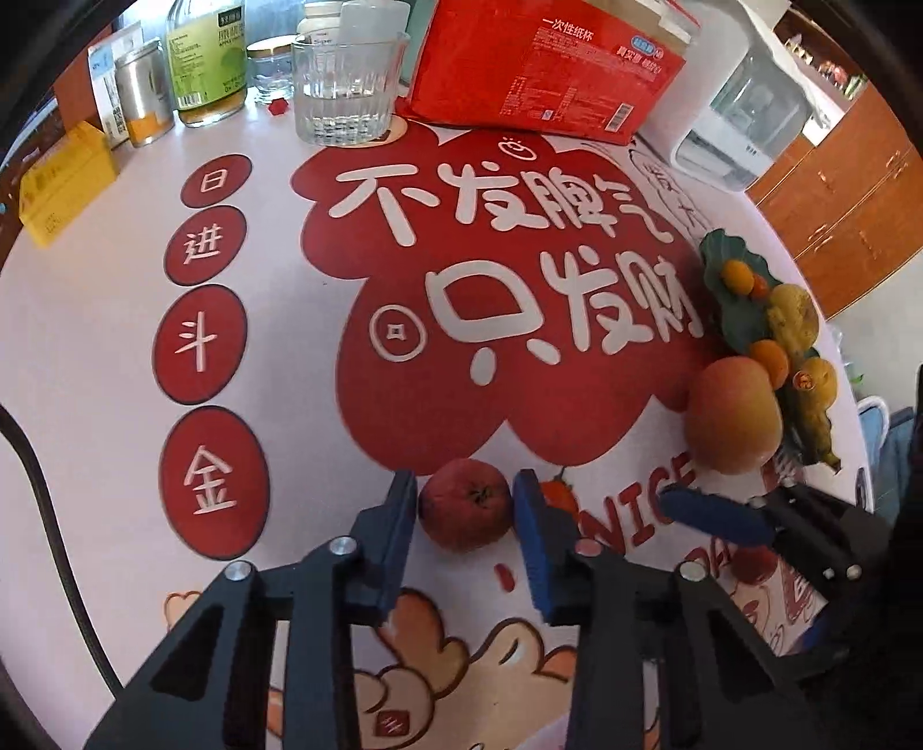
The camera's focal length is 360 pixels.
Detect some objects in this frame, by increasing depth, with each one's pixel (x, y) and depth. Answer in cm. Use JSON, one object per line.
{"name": "small orange fruit", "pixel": [558, 494], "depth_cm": 12.9}
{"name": "peach", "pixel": [734, 423], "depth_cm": 13.9}
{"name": "small orange fruit", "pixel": [736, 274], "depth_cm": 23.2}
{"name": "green leaf-shaped plate", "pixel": [743, 323], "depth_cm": 23.4}

